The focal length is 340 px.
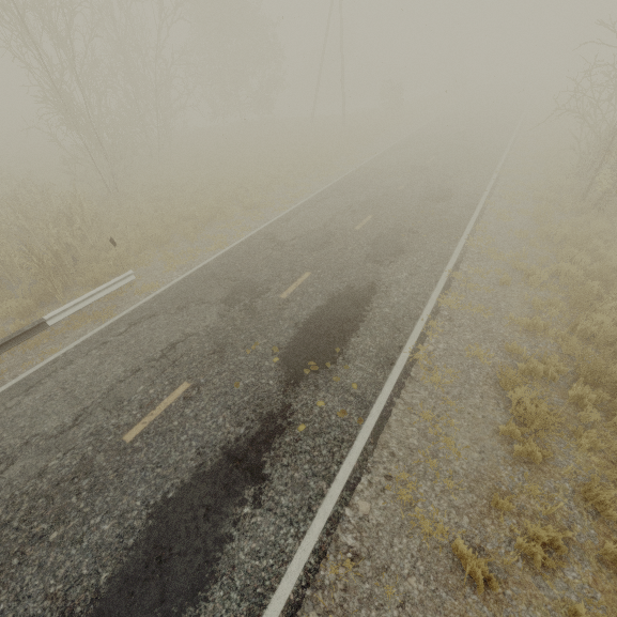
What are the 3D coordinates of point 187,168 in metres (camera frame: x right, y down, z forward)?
(-7.68, -8.85, 21.76)

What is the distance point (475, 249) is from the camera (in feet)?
38.9

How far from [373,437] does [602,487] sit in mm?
3615

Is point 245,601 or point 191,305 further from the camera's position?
point 191,305

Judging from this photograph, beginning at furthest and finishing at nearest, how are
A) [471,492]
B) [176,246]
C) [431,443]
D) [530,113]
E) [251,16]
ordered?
[530,113] > [251,16] > [176,246] > [431,443] > [471,492]

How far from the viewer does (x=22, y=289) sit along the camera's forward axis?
11366mm

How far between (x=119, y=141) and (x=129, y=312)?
51.6ft

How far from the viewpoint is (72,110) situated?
15799 mm

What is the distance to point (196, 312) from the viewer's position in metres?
9.11

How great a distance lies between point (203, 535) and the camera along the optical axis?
15.7 feet

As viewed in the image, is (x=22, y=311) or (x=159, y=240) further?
(x=159, y=240)

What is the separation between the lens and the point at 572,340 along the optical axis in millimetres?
7632

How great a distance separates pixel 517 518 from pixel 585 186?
48.5ft

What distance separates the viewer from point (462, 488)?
5477 millimetres

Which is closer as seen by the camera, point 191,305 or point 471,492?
point 471,492

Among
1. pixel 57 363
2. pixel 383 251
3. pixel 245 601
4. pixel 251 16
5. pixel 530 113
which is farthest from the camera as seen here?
pixel 530 113

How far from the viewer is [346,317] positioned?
8.77m

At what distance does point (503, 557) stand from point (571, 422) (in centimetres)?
315

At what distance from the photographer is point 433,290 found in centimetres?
976
